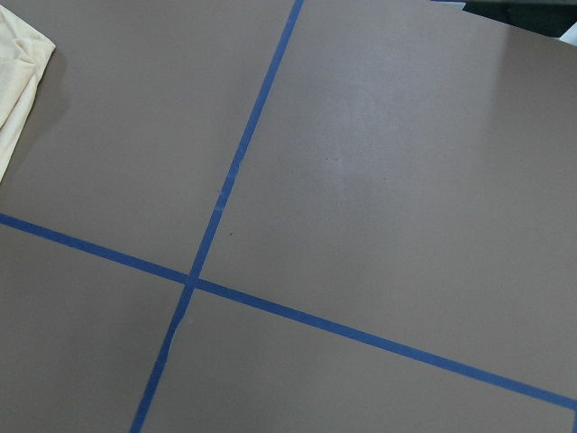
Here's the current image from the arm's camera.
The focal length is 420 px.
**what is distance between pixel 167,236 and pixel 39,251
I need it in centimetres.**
12.5 centimetres

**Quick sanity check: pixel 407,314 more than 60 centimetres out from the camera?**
No

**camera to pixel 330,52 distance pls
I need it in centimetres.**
47.9 centimetres

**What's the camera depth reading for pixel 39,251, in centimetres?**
41.2 centimetres

